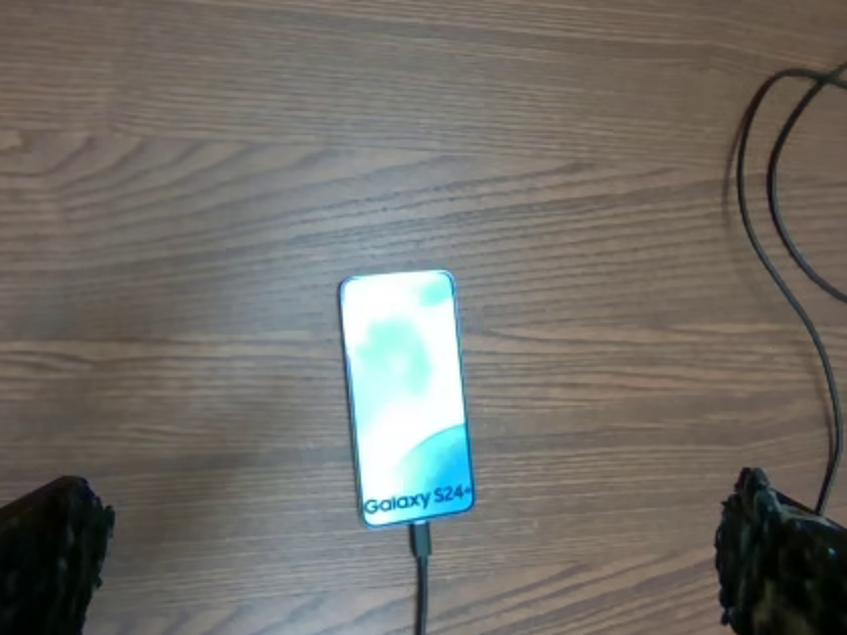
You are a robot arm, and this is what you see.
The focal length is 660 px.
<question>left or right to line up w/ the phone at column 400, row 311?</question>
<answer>left</answer>
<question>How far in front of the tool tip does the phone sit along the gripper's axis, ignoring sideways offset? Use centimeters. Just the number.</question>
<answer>30</answer>
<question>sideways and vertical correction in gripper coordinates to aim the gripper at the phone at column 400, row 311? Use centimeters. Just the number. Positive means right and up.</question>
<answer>(-1, -13)</answer>
